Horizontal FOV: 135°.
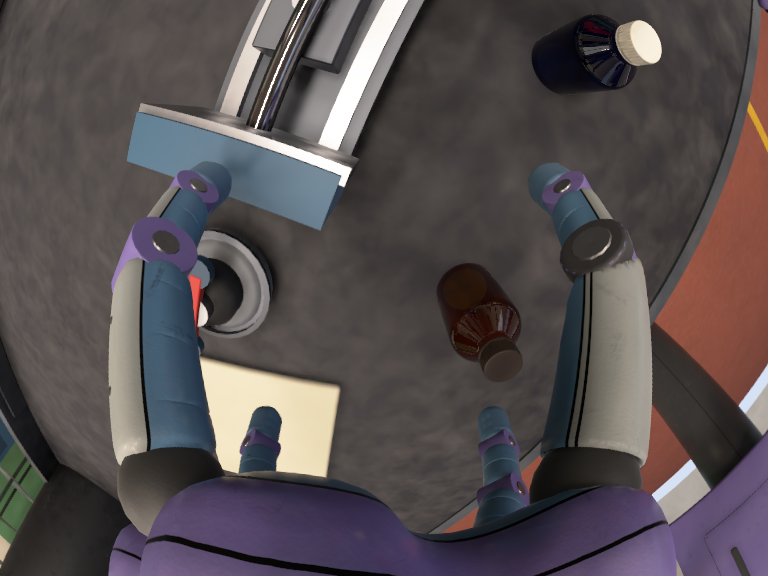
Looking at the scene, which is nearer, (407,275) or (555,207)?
(555,207)

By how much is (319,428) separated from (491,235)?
338 millimetres

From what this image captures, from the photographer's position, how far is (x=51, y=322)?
36.1 cm

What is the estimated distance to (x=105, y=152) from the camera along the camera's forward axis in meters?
0.258

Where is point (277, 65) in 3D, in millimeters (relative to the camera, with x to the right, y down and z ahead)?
(-63, -132, 154)

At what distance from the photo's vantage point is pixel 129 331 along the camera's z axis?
0.172ft

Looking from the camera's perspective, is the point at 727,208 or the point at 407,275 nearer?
the point at 407,275

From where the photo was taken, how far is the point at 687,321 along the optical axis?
147.3cm

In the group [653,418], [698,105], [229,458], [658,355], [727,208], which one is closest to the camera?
[698,105]

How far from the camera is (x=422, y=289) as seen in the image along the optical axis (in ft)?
1.123

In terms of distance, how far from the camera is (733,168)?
1.020 m

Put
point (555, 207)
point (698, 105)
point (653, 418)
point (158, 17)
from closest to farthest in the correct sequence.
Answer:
point (555, 207) → point (158, 17) → point (698, 105) → point (653, 418)

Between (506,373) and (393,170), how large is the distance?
20.1cm

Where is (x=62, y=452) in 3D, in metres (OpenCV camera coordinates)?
(-1.049, 0.537, 0.586)

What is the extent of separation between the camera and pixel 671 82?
0.739 feet

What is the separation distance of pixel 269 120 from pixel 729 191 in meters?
2.365

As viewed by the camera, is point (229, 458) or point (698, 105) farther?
point (229, 458)

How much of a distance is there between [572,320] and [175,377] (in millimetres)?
86

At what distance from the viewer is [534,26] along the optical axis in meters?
0.219

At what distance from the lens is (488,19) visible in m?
0.220

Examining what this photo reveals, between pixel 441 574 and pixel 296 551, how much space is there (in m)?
0.023

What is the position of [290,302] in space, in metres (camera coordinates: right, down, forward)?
(-0.103, 0.016, 0.347)

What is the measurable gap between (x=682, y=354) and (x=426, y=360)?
63.0 cm
